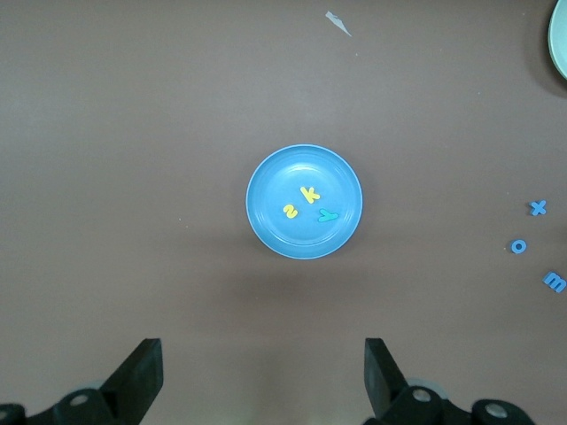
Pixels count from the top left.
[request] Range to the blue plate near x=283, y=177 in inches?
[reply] 23.4 in.
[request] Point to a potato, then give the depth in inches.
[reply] Not in the image.
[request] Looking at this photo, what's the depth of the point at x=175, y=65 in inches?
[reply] 22.8 in.
